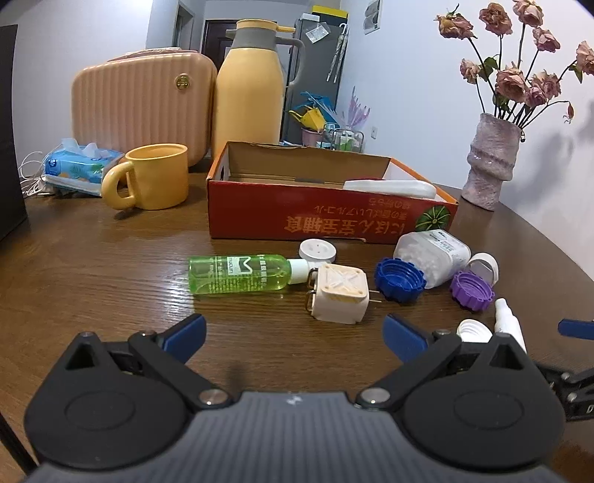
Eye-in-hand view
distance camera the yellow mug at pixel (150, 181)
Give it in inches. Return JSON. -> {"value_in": 13.0}
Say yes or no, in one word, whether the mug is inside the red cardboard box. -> No
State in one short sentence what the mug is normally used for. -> It is used for drinking beverages.
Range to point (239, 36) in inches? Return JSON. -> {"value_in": 15.5}
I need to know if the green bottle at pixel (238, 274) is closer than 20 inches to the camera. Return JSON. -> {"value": true}
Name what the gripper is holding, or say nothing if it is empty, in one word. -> Nothing
